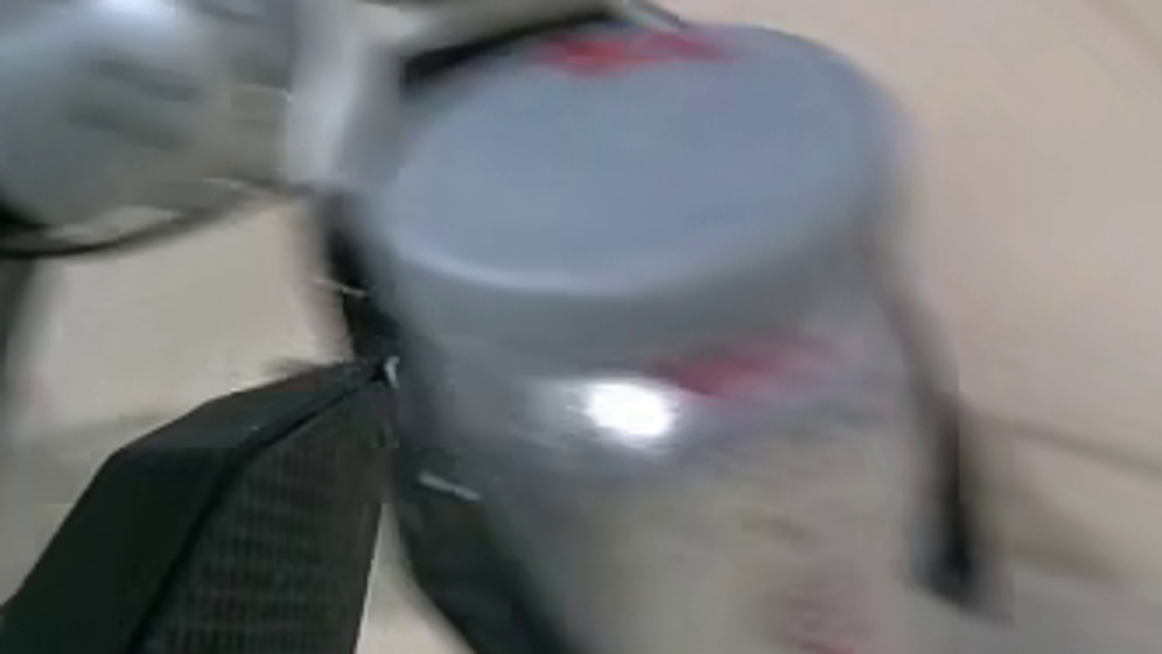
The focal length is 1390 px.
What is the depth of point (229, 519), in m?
0.072
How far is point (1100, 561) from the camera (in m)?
0.334
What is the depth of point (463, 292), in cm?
12.3
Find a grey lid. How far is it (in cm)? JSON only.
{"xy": [617, 194], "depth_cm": 12.8}
